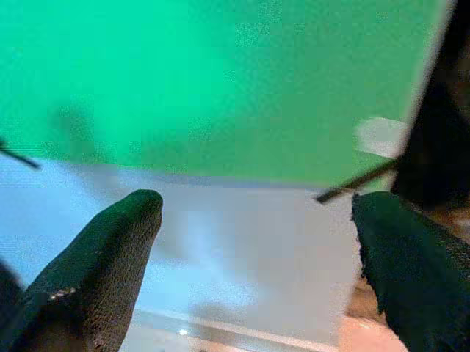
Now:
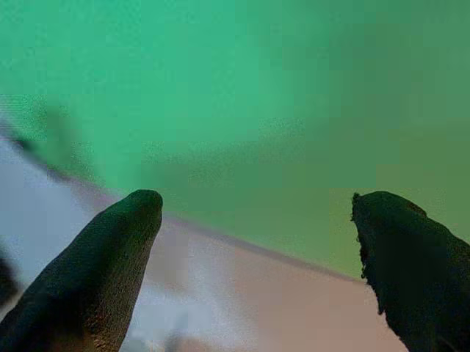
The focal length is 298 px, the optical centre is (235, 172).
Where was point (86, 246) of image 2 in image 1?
on the gripper
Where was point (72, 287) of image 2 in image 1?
on the gripper
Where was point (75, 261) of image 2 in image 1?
on the gripper
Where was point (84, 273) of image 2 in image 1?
on the gripper
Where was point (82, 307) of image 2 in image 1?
on the gripper
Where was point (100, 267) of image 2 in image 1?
on the gripper
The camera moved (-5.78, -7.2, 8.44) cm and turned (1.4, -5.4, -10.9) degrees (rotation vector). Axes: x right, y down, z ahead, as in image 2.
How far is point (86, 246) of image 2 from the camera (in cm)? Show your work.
Same point in image 1: it moves with the camera, so can't triangulate
Depth by eye ≈ 7.0 cm
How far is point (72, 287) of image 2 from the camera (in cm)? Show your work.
Same point in image 1: it moves with the camera, so can't triangulate
Depth by eye ≈ 5.8 cm
